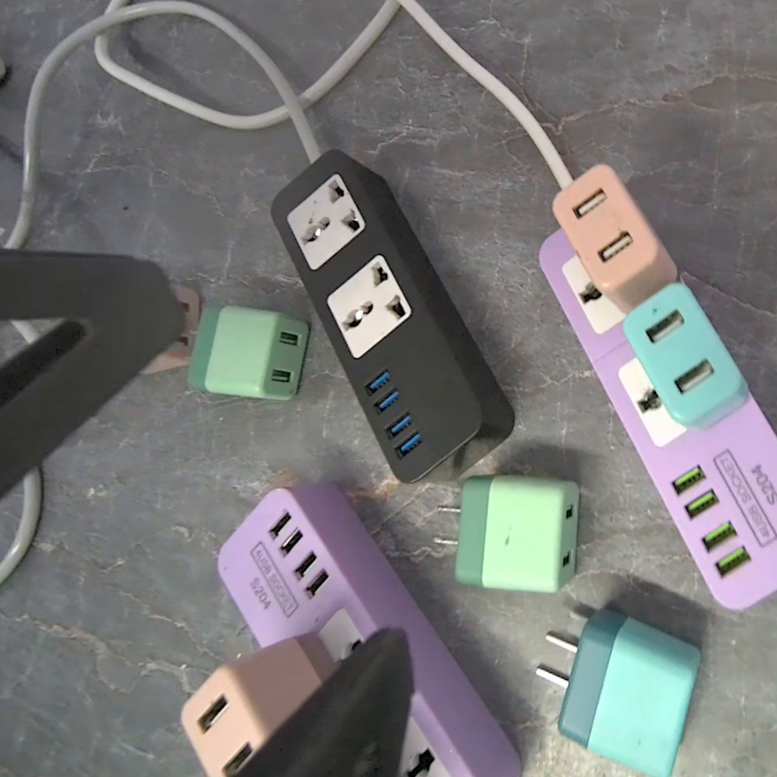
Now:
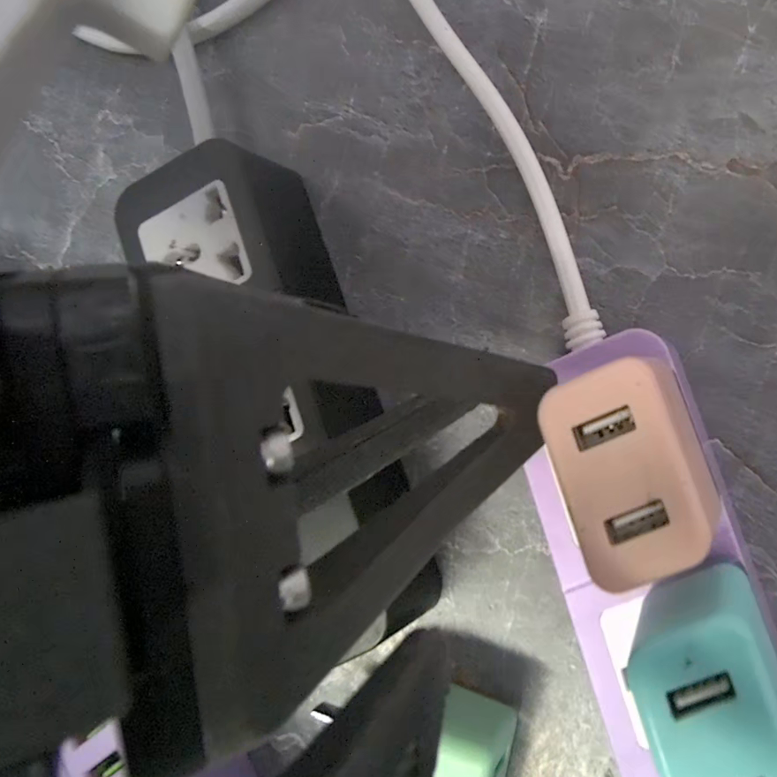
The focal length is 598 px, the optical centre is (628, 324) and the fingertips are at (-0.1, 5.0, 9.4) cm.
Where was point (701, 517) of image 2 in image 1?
[650, 235]
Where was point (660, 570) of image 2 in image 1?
[632, 268]
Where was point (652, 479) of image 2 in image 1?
[622, 222]
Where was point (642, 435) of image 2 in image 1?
[611, 200]
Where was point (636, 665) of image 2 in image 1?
[627, 325]
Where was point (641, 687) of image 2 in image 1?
[631, 335]
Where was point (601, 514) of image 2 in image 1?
[595, 248]
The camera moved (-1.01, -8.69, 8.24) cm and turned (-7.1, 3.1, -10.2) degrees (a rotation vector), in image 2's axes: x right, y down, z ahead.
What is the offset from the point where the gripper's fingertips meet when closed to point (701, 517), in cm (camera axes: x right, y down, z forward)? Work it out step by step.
Match in image 1: (650, 235)
Lens distortion: small
Without the rotation = (650, 235) rotated by (7.1, -3.1, 10.2) degrees = (640, 161)
Shift in y = 161 - 517 = -356 px
Pixels from centre = 161 - 324 = -163 px
Depth = (focal length × move down - pixels from centre × move ahead) / shift = (598 × (-8.69) - (-163) × 8.24) / (-356) = (-5196.62 - (-1343.12)) / (-356) = -3853.5 / (-356) = 10.8 cm
Right of the camera ≈ 1.3 cm
Down from the camera ≈ 3.3 cm
Offset = (right, down, depth) - fingertips = (1.3, 3.3, 10.8) - (-0.1, 5.0, 9.4) = (1.4, -1.7, 1.4) cm
Would closing now pinch that exact spot? no
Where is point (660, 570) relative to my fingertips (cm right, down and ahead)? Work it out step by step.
Match in image 1: (632, 268)
Lens distortion: small
Without the rotation = (632, 268) rotated by (7.1, -3.1, 10.2) degrees = (616, 191)
Shift in y = 191 - 570 = -379 px
Pixels from centre = 191 - 324 = -133 px
Depth = (focal length × move down - pixels from centre × move ahead) / shift = (598 × (-8.69) - (-133) × 8.24) / (-379) = (-5196.62 - (-1095.92)) / (-379) = -4100.7 / (-379) = 10.8 cm
Right of the camera ≈ 0.6 cm
Down from the camera ≈ 4.2 cm
Offset = (right, down, depth) - fingertips = (0.6, 4.2, 10.8) - (-0.1, 5.0, 9.4) = (0.7, -0.8, 1.4) cm
Would closing now pinch that exact spot? no
